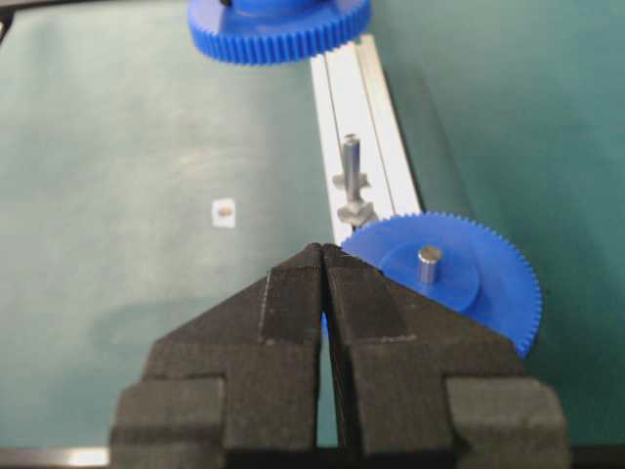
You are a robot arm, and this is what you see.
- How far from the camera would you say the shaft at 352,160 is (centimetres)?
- About 40.9 centimetres from the camera.
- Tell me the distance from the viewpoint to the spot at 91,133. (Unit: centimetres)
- Its depth is about 56.7 centimetres.
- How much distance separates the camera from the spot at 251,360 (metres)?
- Estimated at 0.087 metres.
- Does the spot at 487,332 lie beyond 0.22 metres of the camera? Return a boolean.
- false
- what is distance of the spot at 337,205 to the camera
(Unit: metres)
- 0.448 metres, roughly.
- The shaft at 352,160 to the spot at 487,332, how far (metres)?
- Roughly 0.318 metres.
